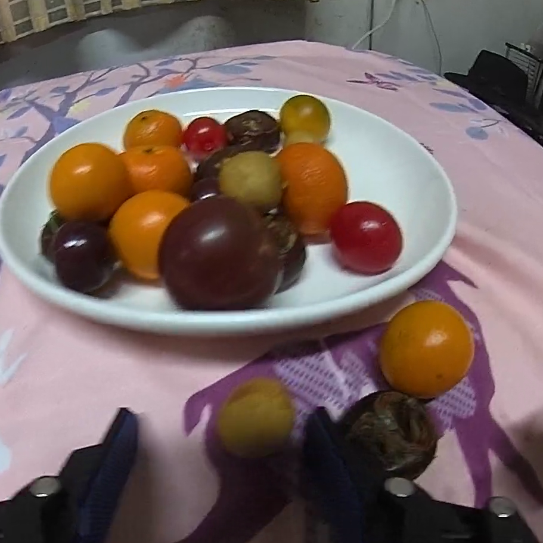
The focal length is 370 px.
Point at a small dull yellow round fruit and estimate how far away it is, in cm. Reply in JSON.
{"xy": [256, 416], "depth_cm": 10.6}
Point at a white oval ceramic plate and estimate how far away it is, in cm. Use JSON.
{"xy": [416, 171], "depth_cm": 18.5}
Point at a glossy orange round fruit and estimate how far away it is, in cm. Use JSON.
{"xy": [427, 348], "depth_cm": 10.6}
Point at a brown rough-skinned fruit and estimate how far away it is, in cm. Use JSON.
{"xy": [396, 434], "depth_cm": 10.3}
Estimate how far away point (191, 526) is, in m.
0.10
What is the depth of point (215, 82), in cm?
32.7
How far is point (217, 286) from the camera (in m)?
0.11
